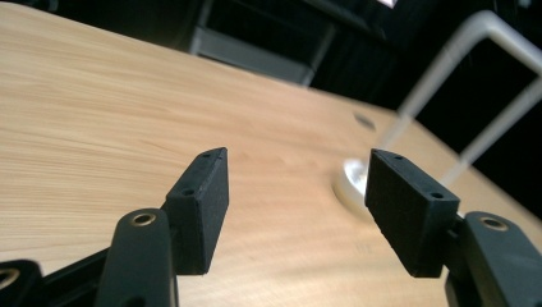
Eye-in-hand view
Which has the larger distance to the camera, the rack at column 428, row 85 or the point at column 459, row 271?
the rack at column 428, row 85
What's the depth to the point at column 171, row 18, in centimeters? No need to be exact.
169 centimeters
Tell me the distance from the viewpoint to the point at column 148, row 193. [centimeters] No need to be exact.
20 centimeters
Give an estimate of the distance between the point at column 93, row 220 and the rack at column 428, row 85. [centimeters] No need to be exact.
26 centimeters
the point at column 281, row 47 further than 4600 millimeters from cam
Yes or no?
no
